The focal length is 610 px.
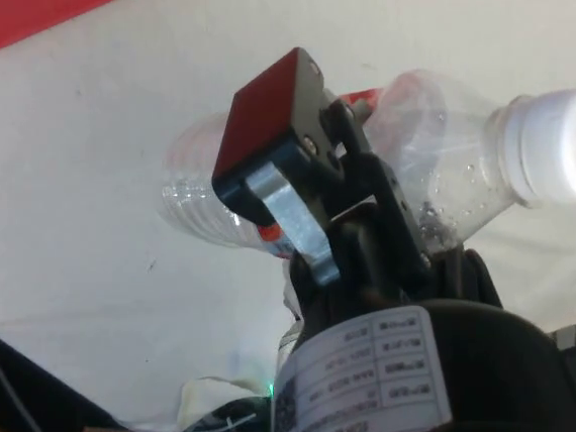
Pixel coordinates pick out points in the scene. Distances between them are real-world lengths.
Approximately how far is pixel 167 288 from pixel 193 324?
9.0 cm

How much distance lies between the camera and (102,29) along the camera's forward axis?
499 millimetres

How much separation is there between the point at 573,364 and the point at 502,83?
2.184ft

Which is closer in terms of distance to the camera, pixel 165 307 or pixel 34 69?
pixel 34 69

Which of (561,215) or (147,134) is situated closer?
(147,134)

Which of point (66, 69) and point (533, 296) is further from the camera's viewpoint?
point (533, 296)

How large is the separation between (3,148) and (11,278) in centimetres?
19.0

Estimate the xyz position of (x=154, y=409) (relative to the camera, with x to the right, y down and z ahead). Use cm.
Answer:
(-21.1, 30.5, 97.4)

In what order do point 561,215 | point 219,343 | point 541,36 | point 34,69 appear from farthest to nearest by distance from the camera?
1. point 219,343
2. point 561,215
3. point 541,36
4. point 34,69

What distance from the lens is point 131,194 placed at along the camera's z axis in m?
0.63

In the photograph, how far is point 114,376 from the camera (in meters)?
0.89

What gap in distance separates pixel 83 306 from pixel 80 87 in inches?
12.59

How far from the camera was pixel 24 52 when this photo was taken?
50.2 centimetres

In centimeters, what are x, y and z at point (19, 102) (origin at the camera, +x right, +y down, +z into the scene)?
(-23.0, -9.8, 53.5)

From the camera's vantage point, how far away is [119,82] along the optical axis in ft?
1.76

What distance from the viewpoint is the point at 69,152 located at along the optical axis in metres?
0.58

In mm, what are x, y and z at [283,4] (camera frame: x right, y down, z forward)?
(-4, -174, 508)

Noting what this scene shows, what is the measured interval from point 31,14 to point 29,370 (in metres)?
0.54

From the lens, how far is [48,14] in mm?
475

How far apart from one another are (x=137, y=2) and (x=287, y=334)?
509 mm

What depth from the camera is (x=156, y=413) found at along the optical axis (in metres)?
0.98

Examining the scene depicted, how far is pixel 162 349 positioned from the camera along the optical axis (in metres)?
0.85

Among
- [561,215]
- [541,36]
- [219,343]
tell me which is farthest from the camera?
[219,343]
